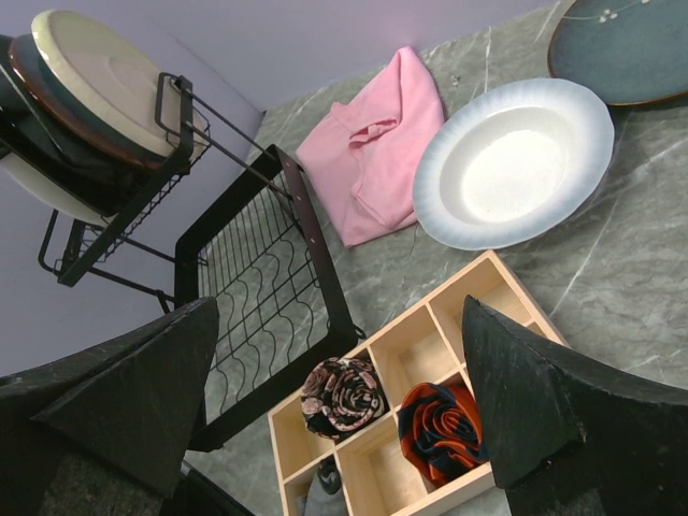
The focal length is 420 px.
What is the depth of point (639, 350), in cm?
32.7
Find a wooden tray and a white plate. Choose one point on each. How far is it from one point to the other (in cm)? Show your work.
Wooden tray: pixel (419, 348), depth ≈ 44.7 cm
White plate: pixel (521, 155), depth ≈ 45.5 cm
Gap across the image ≈ 23.5 cm
Depth gap = 45.5 - 44.7 = 0.8 cm
Straight-line distance = √(gap across the image² + depth gap²) = √(23.5² + 0.8²) = 23.5 cm
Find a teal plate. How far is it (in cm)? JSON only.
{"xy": [617, 47], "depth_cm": 44.1}
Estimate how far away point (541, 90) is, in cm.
44.3
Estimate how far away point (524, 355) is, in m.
0.093
